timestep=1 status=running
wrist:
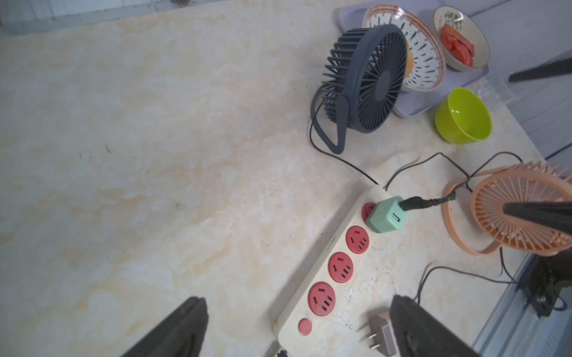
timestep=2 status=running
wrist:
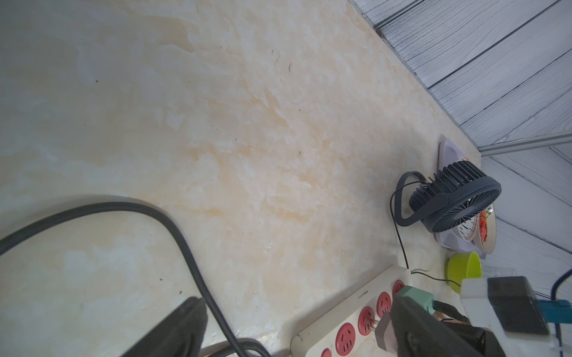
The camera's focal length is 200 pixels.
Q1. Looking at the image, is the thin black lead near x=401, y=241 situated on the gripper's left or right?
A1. Right

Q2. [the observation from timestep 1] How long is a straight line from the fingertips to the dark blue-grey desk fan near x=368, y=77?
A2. 26.6 cm

